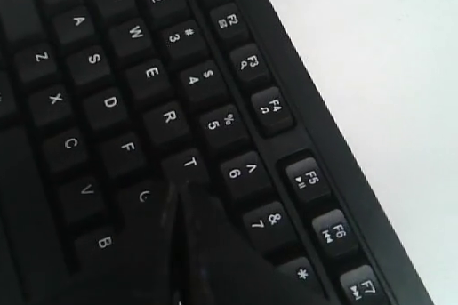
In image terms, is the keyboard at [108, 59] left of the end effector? Yes
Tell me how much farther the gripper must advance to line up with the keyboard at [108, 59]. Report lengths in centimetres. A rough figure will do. 7
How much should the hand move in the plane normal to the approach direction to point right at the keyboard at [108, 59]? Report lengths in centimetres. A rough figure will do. 3 left and 3 up
